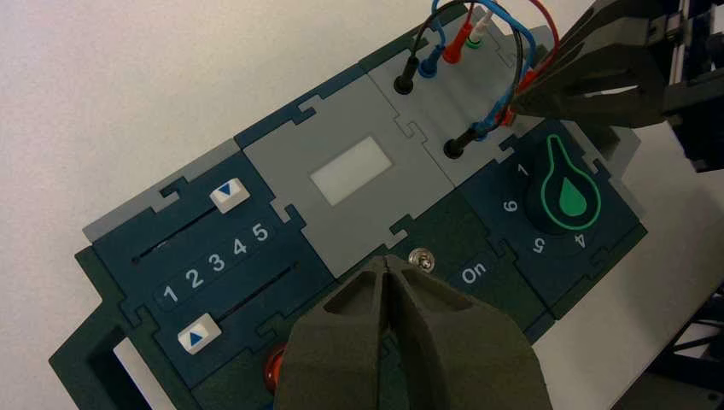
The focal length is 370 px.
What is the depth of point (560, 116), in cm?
22.0
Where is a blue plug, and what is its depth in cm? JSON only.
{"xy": [429, 67], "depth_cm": 25.4}
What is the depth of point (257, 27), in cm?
34.1
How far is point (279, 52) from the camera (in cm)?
34.0
